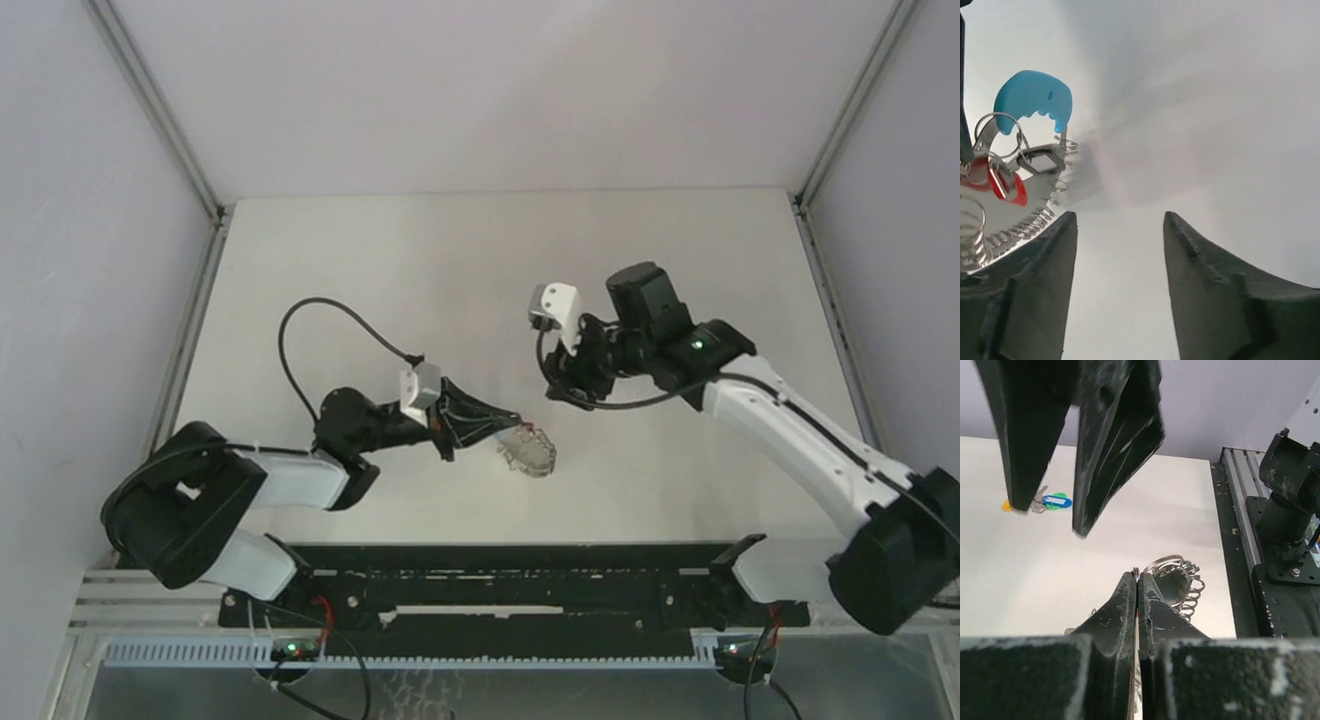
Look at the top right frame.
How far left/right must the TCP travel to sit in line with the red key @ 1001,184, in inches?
2.3 in to the left.
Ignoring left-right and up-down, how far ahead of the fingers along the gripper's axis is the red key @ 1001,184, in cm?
Approx. 2.1 cm.
